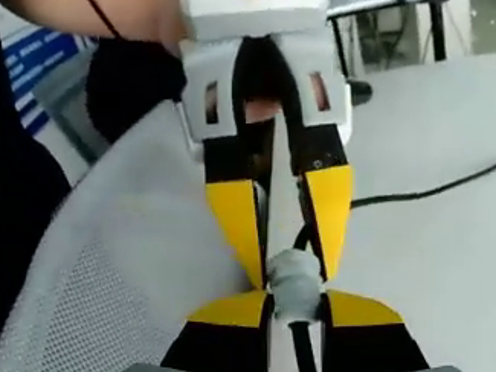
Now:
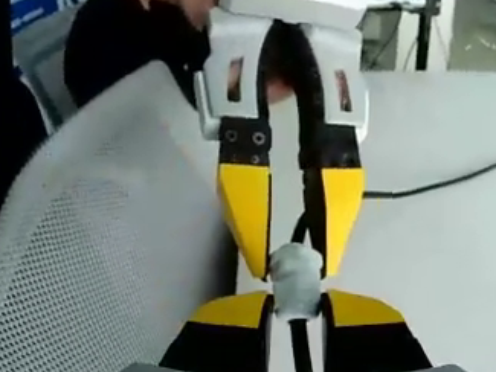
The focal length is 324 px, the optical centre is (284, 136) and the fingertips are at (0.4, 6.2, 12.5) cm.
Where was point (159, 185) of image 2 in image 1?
[186, 208]
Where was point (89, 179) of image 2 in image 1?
[118, 212]
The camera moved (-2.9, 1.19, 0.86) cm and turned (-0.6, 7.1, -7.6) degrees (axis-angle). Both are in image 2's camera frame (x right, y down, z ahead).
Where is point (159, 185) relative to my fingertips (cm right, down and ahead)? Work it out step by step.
In image 1: (186, 208)
Lens distortion: small
Corrected for the turn = (186, 208) rotated by (0.6, -7.1, 7.6) degrees = (132, 191)
Disparity in x = 132 - 159 = -27 px
Pixels from centre = 132 - 284 = -152 px
Depth = (focal length * move right - pixels from centre * move ahead) / disparity = (324 * (-2.9) - (-152) * 0.86) / (-27) = (-939.6 - (-130.72)) / (-27) = -808.88 / (-27) = 30.0 cm
Right of the camera ~ -12.3 cm
Down from the camera ~ 4.8 cm
From the fingertips = (right, down, depth) - fingertips = (-12.3, 4.8, 30.0) - (0.4, 6.2, 12.5) = (-12.7, -1.4, 17.5) cm
If I closed now, would that point be between the fingertips? no
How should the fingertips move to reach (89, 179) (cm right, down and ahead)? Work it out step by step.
In image 1: (118, 212)
Lens distortion: significant, but it mostly cancels in the depth
Corrected for the turn = (118, 212) rotated by (0.6, -7.1, 7.6) degrees = (55, 187)
Disparity in x = 55 - 89 = -34 px
Pixels from centre = 55 - 284 = -229 px
Depth = (focal length * move right - pixels from centre * move ahead) / disparity = (324 * (-2.9) - (-229) * 0.86) / (-34) = (-939.6 - (-196.94)) / (-34) = -742.66 / (-34) = 21.8 cm
Right of the camera ~ -15.2 cm
Down from the camera ~ 3.3 cm
From the fingertips = (right, down, depth) - fingertips = (-15.2, 3.3, 21.8) - (0.4, 6.2, 12.5) = (-15.6, -2.9, 9.3) cm
If I closed now, would that point be between the fingertips? no
